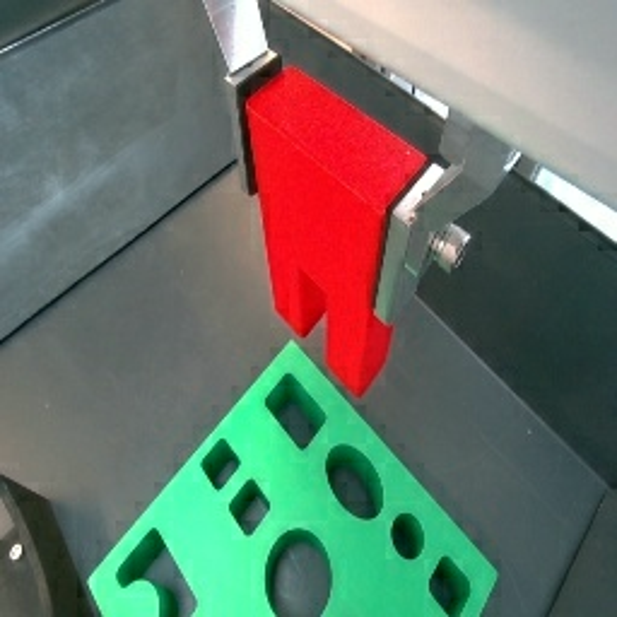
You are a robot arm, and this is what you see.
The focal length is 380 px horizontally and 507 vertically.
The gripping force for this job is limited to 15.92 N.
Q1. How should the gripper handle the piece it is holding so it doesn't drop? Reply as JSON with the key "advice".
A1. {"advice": "Keep a steady grip on both sides and lower it slowly before opening the jaws."}

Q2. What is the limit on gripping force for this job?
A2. The gripping force is limited to 15.92 N.

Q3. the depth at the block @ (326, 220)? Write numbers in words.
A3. thirteen centimetres

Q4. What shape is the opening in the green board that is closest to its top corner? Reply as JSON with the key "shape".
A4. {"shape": "rectangular"}

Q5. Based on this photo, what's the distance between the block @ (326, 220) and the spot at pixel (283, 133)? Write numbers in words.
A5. three centimetres

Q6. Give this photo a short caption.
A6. Gripper holding a red block above a green board

